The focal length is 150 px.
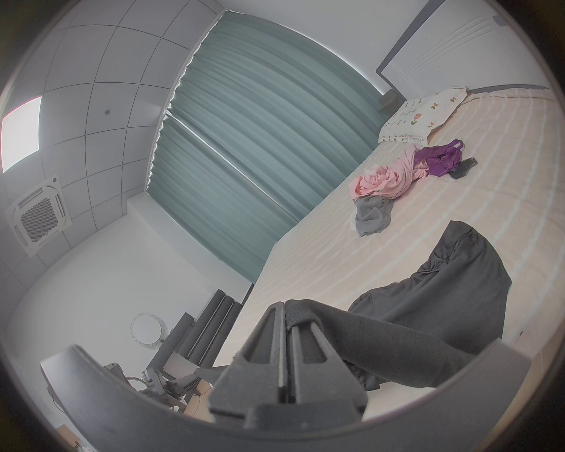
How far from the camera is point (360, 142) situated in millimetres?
1354

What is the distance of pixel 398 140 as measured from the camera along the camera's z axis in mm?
747

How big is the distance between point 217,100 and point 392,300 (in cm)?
225.5

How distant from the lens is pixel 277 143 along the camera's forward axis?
155.0 cm

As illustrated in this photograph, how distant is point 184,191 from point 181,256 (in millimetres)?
1084

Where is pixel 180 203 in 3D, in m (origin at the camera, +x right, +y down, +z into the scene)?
(-1.738, -0.383, 2.299)

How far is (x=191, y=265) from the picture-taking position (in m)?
2.289

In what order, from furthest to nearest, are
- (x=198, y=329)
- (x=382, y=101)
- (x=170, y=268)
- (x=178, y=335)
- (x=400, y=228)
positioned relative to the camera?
(x=170, y=268) > (x=198, y=329) > (x=178, y=335) > (x=382, y=101) > (x=400, y=228)

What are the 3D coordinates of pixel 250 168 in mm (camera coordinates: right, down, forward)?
(-380, -698, 1750)

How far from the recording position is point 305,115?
1348 millimetres

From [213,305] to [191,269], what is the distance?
707mm

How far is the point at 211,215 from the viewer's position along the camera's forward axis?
2.248 meters

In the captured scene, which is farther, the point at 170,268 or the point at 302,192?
the point at 170,268

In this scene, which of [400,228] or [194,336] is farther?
[194,336]

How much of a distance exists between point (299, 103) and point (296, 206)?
3.800 ft

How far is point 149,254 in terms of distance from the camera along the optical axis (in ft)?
6.874

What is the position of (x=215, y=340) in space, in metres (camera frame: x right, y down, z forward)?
(-0.958, 1.644, 1.765)

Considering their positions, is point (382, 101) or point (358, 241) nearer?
point (358, 241)

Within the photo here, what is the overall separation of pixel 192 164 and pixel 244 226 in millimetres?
1191

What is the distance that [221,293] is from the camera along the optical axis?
235.6 centimetres

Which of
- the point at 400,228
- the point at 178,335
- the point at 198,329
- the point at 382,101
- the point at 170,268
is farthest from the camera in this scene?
the point at 170,268

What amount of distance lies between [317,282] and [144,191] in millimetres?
3514

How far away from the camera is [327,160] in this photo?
1.518 meters
